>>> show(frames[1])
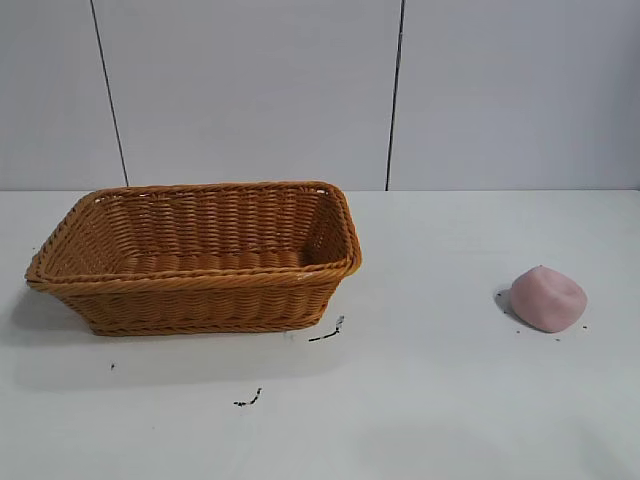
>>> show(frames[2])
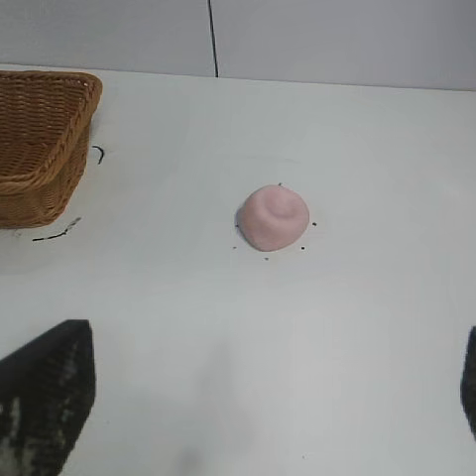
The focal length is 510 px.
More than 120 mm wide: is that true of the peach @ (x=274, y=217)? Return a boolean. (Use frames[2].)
False
